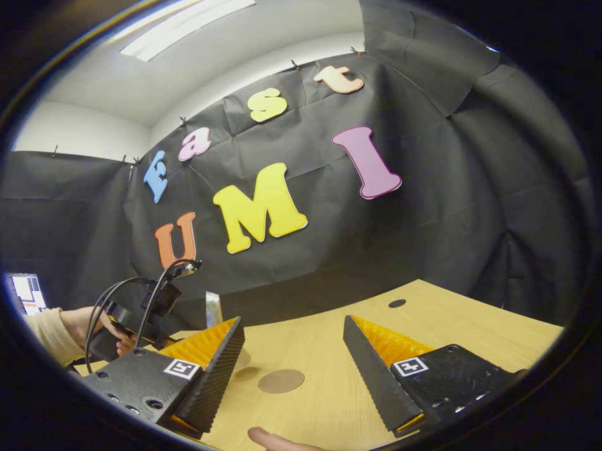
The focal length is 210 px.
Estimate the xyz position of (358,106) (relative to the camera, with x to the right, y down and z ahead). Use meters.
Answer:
(0.241, -0.562, 0.676)

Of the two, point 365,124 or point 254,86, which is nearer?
point 365,124

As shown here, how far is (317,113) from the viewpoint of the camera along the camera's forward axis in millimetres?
775

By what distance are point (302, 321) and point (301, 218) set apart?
1.356ft

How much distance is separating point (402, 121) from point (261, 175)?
0.63 meters

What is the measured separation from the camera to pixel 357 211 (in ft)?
2.08

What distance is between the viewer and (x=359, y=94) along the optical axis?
26.86 inches

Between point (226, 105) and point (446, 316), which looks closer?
point (446, 316)

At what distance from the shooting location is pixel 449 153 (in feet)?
1.77

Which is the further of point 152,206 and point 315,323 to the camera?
point 152,206

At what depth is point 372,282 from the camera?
636mm

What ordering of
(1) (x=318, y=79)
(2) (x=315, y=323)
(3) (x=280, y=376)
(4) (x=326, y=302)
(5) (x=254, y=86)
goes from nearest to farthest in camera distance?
1. (3) (x=280, y=376)
2. (2) (x=315, y=323)
3. (4) (x=326, y=302)
4. (1) (x=318, y=79)
5. (5) (x=254, y=86)

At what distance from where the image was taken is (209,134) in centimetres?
98.0

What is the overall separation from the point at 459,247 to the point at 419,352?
0.66 metres

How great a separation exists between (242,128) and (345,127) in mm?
552

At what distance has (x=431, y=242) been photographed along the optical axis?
57.3cm

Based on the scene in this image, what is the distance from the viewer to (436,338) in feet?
0.86

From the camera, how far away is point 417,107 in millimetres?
576

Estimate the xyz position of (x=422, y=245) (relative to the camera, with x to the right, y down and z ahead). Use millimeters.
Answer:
(405, 74, 585)

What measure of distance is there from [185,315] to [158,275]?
1.003 feet

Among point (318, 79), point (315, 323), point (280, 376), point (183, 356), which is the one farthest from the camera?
point (318, 79)

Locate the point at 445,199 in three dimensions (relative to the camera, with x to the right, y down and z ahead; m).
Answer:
(0.488, -0.103, 0.549)

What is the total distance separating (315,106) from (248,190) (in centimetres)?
55.1
